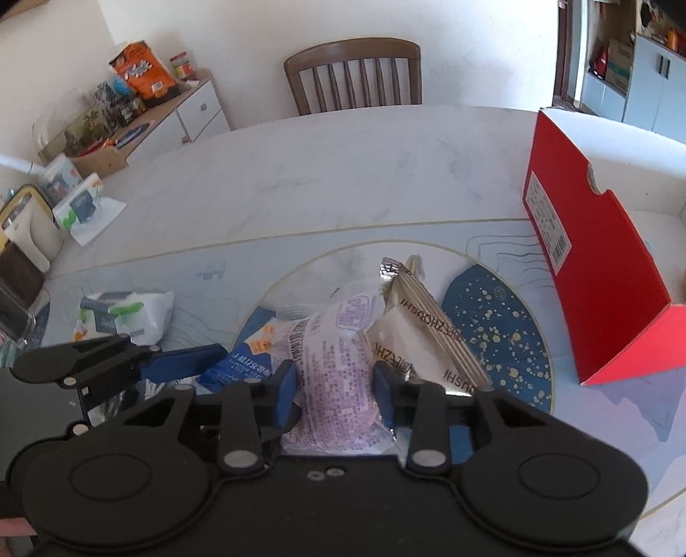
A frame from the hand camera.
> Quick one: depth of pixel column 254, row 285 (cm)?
29.0 centimeters.
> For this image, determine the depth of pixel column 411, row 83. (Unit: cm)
88.6 centimeters.
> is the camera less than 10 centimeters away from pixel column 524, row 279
No.
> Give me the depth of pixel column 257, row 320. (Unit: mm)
265 millimeters.
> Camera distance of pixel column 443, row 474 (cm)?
5.2 centimeters.
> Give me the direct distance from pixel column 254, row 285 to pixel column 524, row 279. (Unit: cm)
24.1 centimeters.
